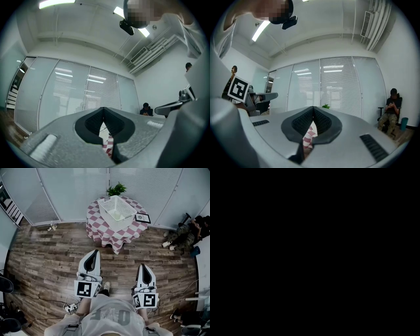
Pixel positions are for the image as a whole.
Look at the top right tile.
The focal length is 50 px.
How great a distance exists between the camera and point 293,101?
1434 mm

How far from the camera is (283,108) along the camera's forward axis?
145.2cm

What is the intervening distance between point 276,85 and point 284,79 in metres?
0.56

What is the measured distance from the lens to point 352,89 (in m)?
1.09

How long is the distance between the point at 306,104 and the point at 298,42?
2.58 m

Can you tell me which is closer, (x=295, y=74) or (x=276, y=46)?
(x=295, y=74)

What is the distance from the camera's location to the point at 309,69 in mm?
1608

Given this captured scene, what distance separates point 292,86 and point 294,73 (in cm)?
50.2

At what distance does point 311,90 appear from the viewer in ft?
4.53

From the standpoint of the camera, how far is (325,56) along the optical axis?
1589mm

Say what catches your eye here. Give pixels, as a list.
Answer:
- cloth (307, 139)

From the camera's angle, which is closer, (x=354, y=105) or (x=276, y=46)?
(x=354, y=105)

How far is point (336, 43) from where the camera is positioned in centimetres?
164.5

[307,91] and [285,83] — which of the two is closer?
[307,91]

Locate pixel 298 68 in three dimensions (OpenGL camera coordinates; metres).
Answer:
(-0.606, 0.558, -1.759)

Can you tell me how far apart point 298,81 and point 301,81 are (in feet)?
0.45

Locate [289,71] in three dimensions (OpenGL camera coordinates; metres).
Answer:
(-1.062, 0.489, -1.857)

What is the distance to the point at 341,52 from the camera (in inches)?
57.85
